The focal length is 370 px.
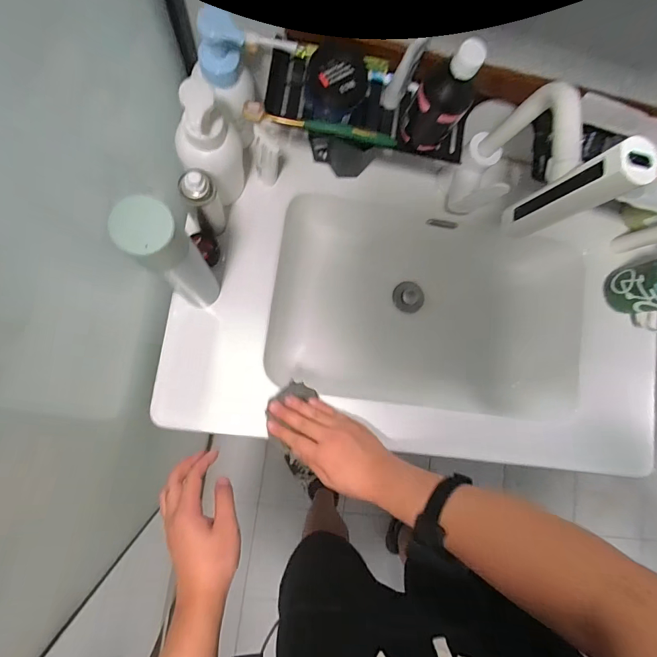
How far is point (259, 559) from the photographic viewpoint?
49.05 inches

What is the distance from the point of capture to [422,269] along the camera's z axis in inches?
28.19

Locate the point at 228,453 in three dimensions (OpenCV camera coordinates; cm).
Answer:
(-33.8, 42.4, 127.0)

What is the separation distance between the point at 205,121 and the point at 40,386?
1.169 ft

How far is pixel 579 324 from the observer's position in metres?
0.629

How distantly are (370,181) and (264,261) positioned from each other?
22.3 centimetres

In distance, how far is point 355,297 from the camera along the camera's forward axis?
734mm

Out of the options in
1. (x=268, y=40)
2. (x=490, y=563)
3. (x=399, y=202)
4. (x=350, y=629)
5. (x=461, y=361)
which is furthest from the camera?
(x=461, y=361)

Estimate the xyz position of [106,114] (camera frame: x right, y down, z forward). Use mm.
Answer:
(-260, -251, 439)

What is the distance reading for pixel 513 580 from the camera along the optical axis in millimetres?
342

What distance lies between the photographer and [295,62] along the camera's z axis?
1.508 ft

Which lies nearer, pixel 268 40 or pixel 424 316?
pixel 268 40

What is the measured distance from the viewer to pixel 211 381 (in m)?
0.546

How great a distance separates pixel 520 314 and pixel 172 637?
0.689 m

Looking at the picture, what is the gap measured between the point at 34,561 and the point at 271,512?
0.951 m

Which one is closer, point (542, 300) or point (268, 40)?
point (268, 40)

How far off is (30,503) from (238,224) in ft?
1.410

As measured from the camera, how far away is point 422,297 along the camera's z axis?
0.731 m

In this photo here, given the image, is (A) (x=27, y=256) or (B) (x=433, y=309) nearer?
(A) (x=27, y=256)

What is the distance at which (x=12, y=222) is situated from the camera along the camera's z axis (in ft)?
1.275

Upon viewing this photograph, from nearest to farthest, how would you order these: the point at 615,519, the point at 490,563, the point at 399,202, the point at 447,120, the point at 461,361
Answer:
the point at 490,563 < the point at 447,120 < the point at 399,202 < the point at 461,361 < the point at 615,519

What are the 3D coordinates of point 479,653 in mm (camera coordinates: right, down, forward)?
(176, 377, 434)

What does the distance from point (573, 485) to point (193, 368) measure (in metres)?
1.627
